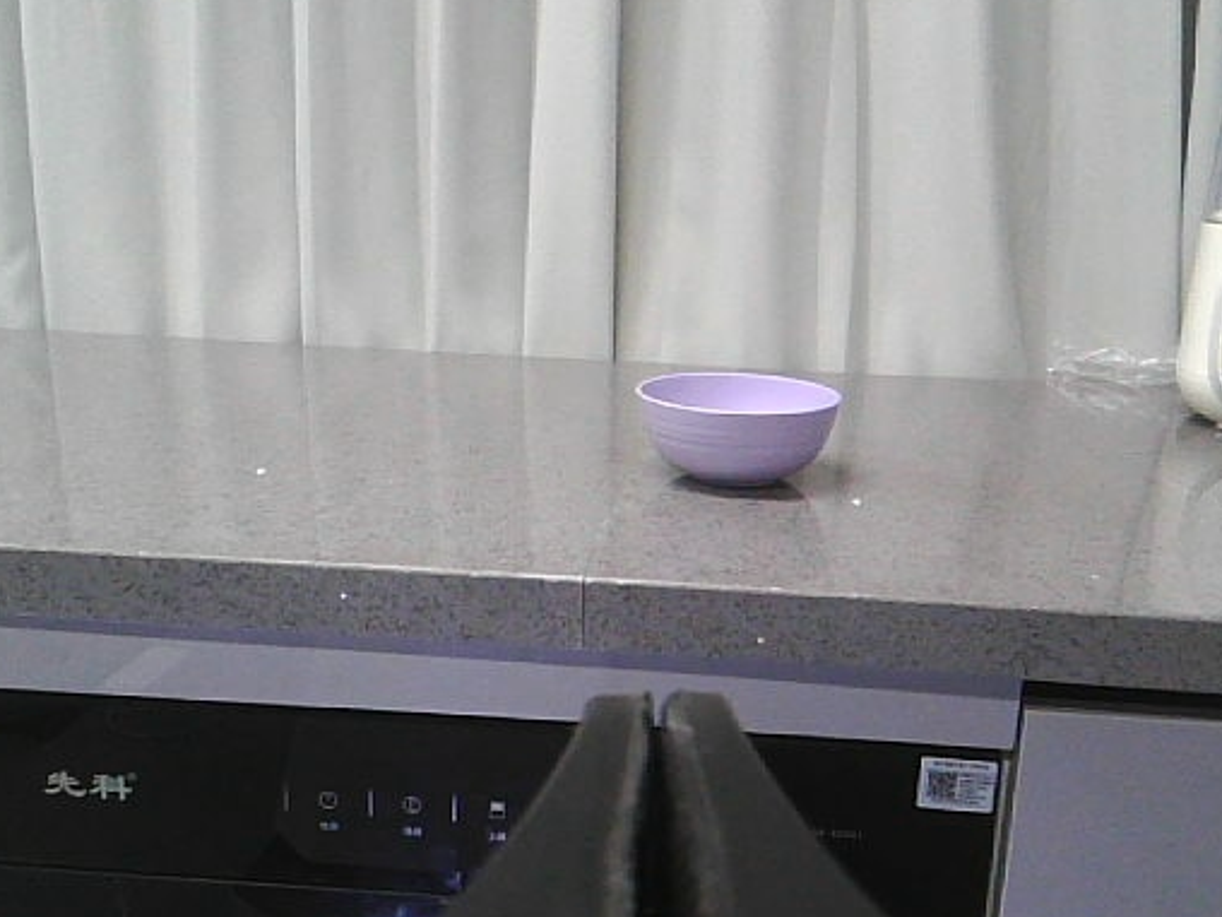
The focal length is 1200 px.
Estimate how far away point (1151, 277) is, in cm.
117.2
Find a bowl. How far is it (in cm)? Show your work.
Pixel: (727, 427)
Endpoints: (648, 429), (831, 429)
Apparent span = 831 - 648 = 183 px
Real span ≈ 11.4 cm
Depth = focal length × real span / apparent span = 1200 × 11.4 / 183 = 74.8 cm
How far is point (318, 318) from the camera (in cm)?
123.7
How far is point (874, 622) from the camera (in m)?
0.596
